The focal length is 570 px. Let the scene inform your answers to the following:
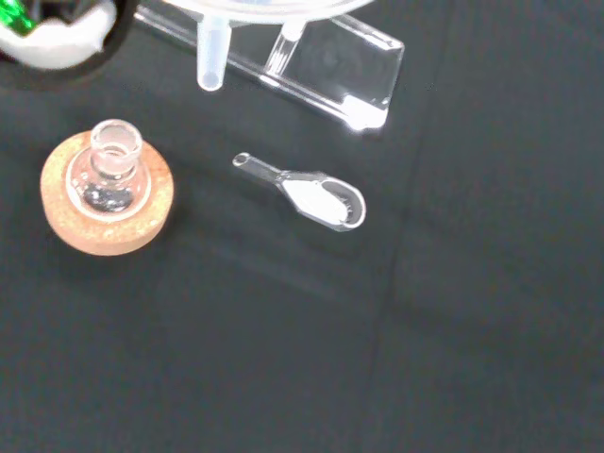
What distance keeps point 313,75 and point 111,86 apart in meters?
0.164

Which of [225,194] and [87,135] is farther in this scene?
[225,194]

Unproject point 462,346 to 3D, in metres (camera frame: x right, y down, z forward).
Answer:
(0.124, 0.094, 0.455)

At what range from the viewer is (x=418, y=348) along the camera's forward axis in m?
0.441

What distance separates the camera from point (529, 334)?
18.92 inches

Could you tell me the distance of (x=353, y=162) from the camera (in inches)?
18.74

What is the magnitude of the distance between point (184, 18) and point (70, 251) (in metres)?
0.209

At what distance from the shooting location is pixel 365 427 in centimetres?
40.7

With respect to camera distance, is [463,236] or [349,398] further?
[463,236]

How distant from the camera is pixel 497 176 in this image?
1.723ft

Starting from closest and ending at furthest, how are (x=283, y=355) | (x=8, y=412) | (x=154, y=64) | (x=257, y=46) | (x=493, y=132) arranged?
(x=8, y=412)
(x=283, y=355)
(x=154, y=64)
(x=257, y=46)
(x=493, y=132)

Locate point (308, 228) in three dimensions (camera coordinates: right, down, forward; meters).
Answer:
(0.003, 0.001, 0.442)

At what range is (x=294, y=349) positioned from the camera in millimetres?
407

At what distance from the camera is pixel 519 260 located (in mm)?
502

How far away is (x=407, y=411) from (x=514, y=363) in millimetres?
107

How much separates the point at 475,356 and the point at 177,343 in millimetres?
231

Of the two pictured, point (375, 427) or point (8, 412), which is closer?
point (8, 412)

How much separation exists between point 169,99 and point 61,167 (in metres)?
0.105

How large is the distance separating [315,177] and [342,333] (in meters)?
0.118

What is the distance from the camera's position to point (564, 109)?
584mm

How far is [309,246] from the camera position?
0.437m

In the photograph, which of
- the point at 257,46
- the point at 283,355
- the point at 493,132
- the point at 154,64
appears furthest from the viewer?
the point at 493,132

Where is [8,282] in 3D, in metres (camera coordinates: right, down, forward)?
(-0.182, 0.034, 0.358)
